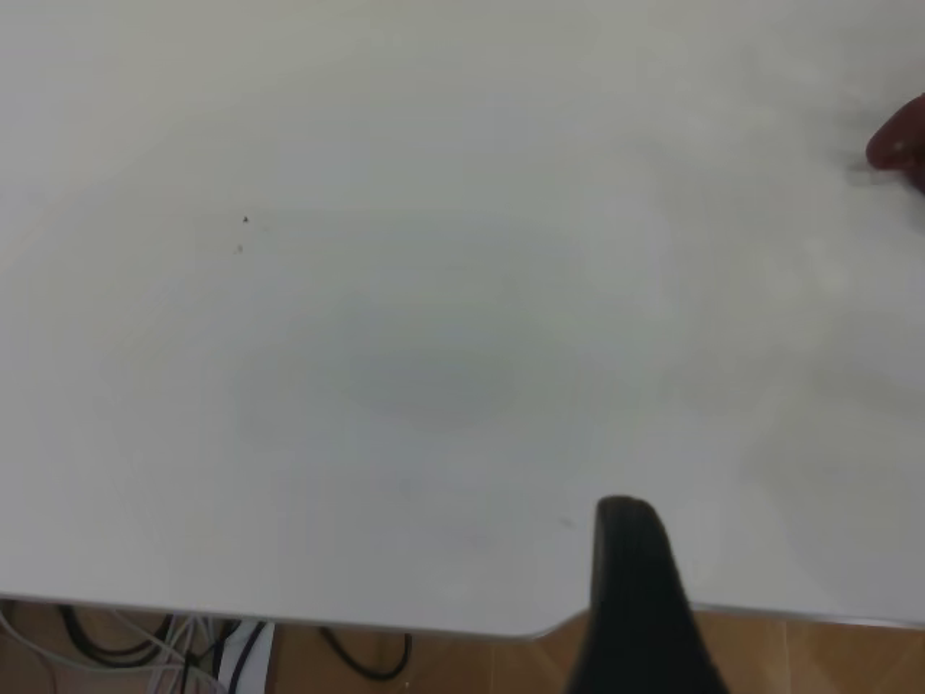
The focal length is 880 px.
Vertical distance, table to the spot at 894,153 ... 3.0 centimetres
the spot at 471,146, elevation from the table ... 0.0 centimetres
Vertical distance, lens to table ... 46.2 centimetres
